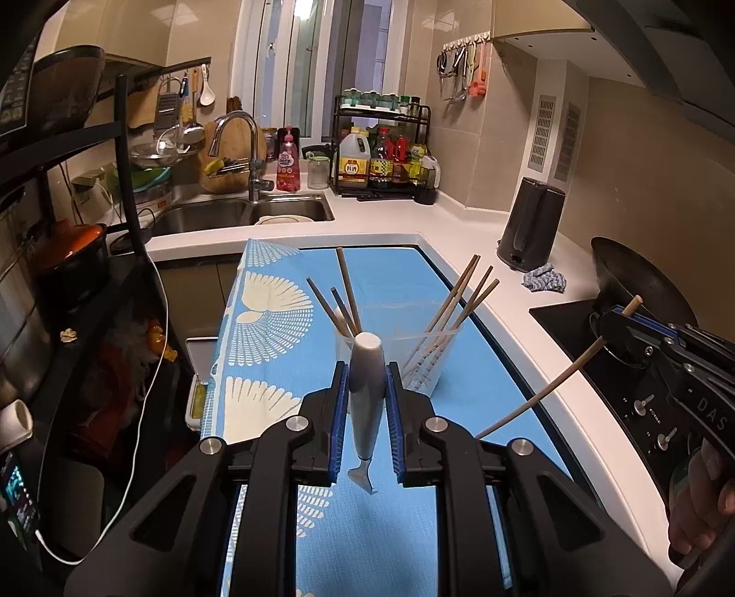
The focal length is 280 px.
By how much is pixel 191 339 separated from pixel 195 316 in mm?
97

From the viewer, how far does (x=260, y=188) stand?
39.28 inches

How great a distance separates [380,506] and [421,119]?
4.276 feet

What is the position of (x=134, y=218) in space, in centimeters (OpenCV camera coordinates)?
(-60.6, -20.8, 52.3)

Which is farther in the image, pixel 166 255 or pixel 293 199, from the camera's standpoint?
pixel 293 199

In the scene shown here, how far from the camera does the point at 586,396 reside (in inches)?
13.87

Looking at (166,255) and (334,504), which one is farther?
(166,255)

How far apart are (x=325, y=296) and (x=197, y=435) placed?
0.68 meters

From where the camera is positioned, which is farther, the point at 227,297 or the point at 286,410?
the point at 227,297

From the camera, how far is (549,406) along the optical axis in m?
0.37

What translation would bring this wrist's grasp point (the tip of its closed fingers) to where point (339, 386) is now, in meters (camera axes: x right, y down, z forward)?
(-0.010, -0.001, -0.027)

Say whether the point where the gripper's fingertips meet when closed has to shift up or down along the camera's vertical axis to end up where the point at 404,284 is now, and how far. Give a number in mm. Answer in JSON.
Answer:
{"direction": "up", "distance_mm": 67}

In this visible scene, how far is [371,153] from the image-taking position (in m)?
1.04

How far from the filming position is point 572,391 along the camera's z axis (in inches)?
14.23

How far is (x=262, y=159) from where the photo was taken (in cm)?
96.5

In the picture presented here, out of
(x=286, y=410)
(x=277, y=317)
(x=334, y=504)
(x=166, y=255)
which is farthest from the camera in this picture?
(x=166, y=255)

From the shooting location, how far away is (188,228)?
3.263 feet

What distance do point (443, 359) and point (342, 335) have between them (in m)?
0.14

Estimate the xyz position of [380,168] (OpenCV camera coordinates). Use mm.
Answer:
(51, -528, 1066)

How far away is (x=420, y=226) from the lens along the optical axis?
0.87 metres

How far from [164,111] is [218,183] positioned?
0.46m

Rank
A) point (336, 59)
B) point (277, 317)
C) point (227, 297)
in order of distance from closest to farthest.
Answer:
point (277, 317)
point (227, 297)
point (336, 59)

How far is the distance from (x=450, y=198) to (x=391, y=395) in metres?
1.05

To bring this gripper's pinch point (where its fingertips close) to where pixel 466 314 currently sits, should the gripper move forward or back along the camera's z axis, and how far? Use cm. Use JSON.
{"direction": "forward", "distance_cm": 18.2}

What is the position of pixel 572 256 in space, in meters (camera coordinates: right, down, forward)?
(0.731, -0.152, 0.809)

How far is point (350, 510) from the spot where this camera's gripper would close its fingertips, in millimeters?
255

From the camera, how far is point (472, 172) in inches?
33.84
